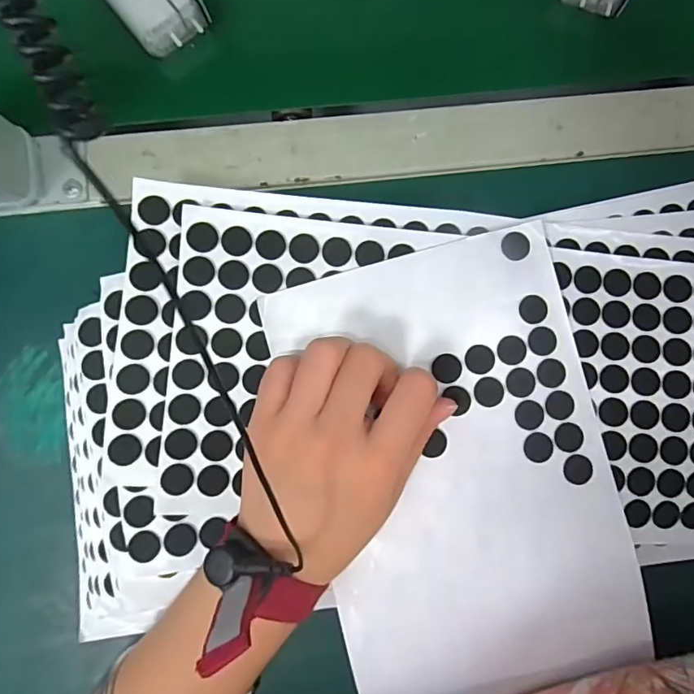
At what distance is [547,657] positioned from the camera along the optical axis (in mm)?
253

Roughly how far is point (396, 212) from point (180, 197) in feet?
0.365

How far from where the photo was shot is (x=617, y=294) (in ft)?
0.827

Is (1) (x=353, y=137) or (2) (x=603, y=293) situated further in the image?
(1) (x=353, y=137)

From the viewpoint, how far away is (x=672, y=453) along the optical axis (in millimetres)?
249

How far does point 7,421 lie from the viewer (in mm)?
282

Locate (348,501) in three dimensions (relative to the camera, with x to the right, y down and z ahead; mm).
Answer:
(2, 62, 209)

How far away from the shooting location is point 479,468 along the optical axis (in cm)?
25.0

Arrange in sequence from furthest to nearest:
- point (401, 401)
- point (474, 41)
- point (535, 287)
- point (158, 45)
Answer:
point (474, 41) > point (158, 45) > point (535, 287) > point (401, 401)

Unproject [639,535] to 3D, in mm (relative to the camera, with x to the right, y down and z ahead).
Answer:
(164, 104, 273)

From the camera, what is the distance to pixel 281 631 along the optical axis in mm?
236

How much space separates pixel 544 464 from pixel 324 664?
16.4 centimetres

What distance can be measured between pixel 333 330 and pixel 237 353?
0.161ft

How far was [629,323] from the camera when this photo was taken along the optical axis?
0.252 meters

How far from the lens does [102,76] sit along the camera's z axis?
0.682 metres

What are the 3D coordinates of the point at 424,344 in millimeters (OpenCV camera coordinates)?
(40, -2, 249)

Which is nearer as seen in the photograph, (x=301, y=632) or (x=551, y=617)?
(x=551, y=617)

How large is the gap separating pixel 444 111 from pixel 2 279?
0.266 meters

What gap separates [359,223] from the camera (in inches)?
10.03

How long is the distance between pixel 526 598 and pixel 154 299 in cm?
23.7

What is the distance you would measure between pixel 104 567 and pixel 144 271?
14.9 cm

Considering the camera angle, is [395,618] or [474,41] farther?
[474,41]

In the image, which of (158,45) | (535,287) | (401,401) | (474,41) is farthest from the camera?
(474,41)
